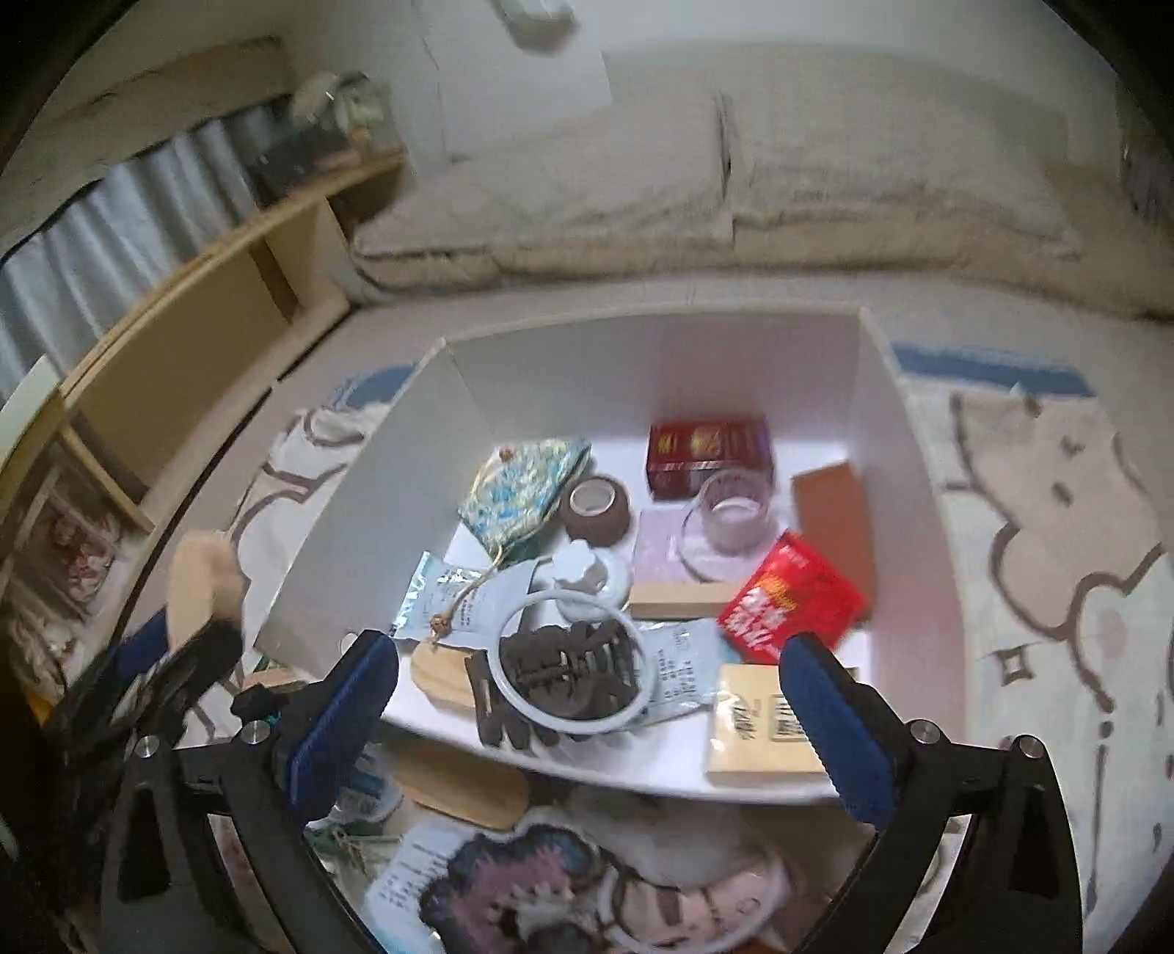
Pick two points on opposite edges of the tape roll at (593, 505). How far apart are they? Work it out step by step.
True size ≈ 4.6 cm
Edge pixels: (558, 511), (629, 511)
Apparent size = 629 − 558 = 71 px
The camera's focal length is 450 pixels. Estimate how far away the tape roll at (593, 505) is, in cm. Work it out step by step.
Depth = focal length × true size ÷ apparent size = 450 × 4.6 ÷ 71 = 29.2 cm
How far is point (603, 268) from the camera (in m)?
0.62
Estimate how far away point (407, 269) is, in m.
0.70
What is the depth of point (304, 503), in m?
0.41
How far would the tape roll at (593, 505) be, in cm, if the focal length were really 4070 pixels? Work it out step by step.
Depth = focal length × true size ÷ apparent size = 4070 × 4.6 ÷ 71 = 263.7 cm
